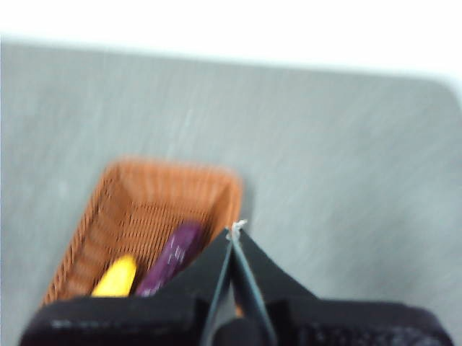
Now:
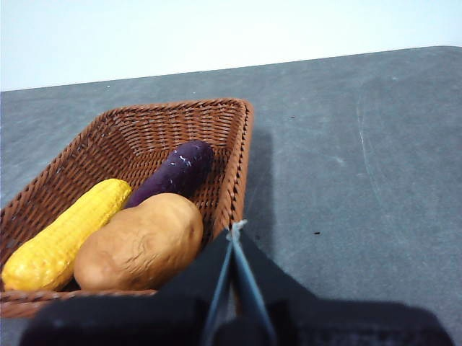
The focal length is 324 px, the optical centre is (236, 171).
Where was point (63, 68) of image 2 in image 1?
[52, 33]
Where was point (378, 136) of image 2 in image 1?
[339, 217]
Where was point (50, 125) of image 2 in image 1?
[48, 125]
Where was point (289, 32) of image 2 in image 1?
[293, 43]
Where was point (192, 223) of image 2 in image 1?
hidden
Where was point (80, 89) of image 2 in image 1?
[72, 61]
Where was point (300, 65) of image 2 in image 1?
[297, 78]
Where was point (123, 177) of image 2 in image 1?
[126, 232]
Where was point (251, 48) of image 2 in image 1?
[252, 51]
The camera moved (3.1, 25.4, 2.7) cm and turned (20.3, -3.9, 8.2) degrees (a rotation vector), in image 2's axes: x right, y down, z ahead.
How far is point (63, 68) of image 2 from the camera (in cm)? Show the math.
Same point in image 1: (52, 33)
Lens distortion: small
Without the rotation = (52, 33) rotated by (-20.3, 3.9, -8.2) degrees = (83, 180)
Disparity in y = 180 - 68 = 112 px
Pixels from centre = 180 - 171 = 9 px
Depth = (focal length * move down - pixels from centre * move ahead) / disparity = (324 * 25.4 - 9 * 2.7) / 112 = (8229.6 - 24.3) / 112 = 8205.3 / 112 = 73.3 cm
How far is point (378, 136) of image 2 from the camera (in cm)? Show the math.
Same point in image 1: (339, 217)
Lens distortion: small
Without the rotation = (339, 217) rotated by (-20.3, 3.9, -8.2) degrees = (393, 328)
Disparity in y = 328 - 136 = 192 px
Pixels from centre = 328 - 171 = 157 px
Depth = (focal length * move down - pixels from centre * move ahead) / disparity = (324 * 25.4 - 157 * 2.7) / 192 = (8229.6 - 423.9) / 192 = 7805.7 / 192 = 40.7 cm
